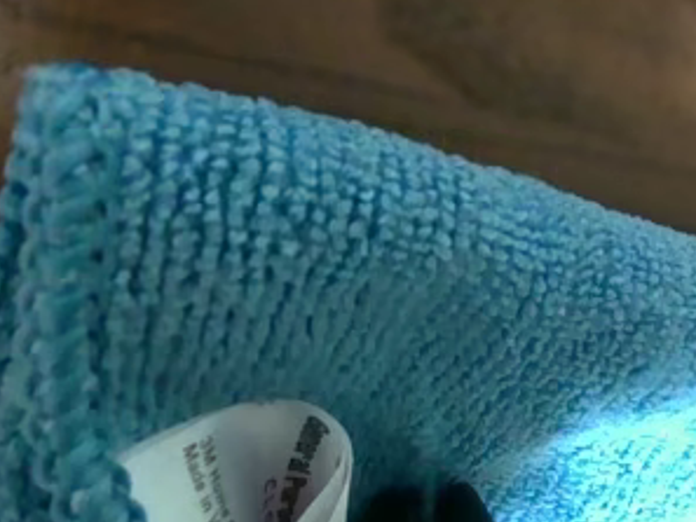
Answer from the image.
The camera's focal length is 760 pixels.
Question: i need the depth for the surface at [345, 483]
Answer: Around 3.1 inches.

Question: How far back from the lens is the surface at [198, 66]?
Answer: Around 3.0 inches.

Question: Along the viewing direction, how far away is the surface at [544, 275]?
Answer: Around 3.3 inches.

